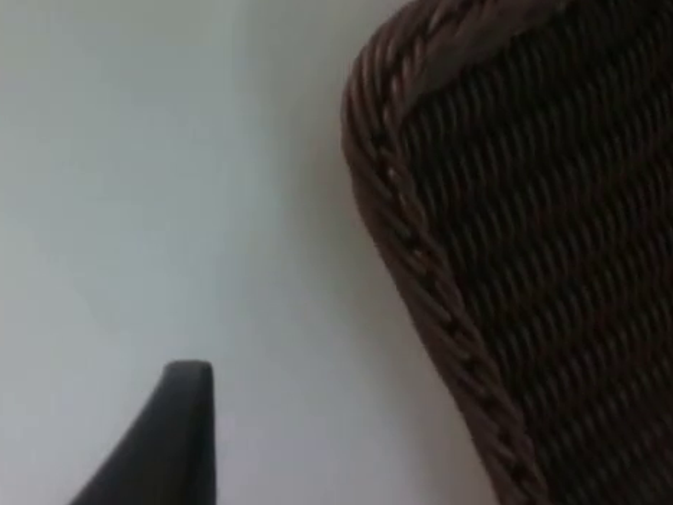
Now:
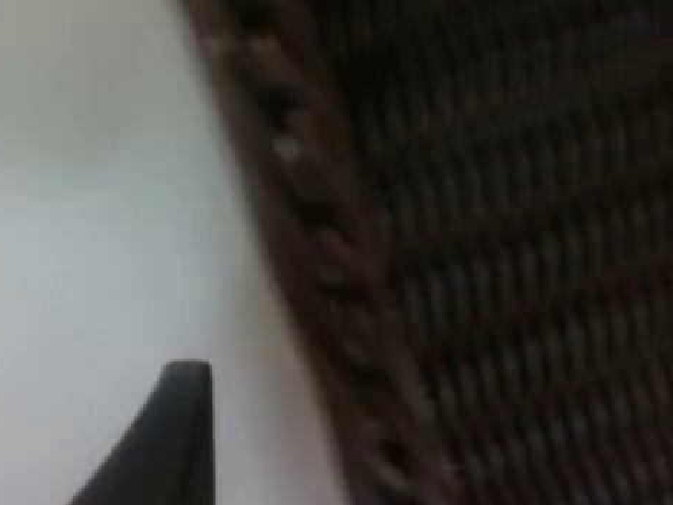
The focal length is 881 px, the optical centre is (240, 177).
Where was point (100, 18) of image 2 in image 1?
[291, 249]
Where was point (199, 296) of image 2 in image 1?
[368, 391]
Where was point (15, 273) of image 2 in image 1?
[269, 399]
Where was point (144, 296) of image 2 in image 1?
[338, 398]
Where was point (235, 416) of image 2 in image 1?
[402, 460]
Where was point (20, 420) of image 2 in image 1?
[285, 486]
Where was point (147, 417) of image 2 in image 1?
on the gripper
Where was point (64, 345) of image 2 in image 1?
[300, 436]
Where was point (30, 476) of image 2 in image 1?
out of view
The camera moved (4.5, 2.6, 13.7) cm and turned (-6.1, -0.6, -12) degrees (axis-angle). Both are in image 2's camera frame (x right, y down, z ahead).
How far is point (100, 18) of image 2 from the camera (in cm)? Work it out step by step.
In image 1: (291, 249)
Lens distortion: small
Without the rotation = (291, 249) rotated by (6.1, 0.6, 12) degrees = (294, 166)
Disparity in x = 294 - 100 = 194 px
Pixels from centre = 294 - 240 = 54 px
Depth = (focal length * move right - pixels from centre * move ahead) / disparity = (881 * 4.5 - 54 * 13.7) / 194 = (3964.5 - 739.8) / 194 = 3224.7 / 194 = 16.6 cm
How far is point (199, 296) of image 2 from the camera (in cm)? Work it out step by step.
In image 1: (368, 391)
Lens distortion: small
Without the rotation = (368, 391) rotated by (6.1, 0.6, 12) degrees = (338, 317)
Disparity in x = 338 - 199 = 139 px
Pixels from centre = 338 - 240 = 98 px
Depth = (focal length * move right - pixels from centre * move ahead) / disparity = (881 * 4.5 - 98 * 13.7) / 139 = (3964.5 - 1342.6) / 139 = 2621.9 / 139 = 18.9 cm
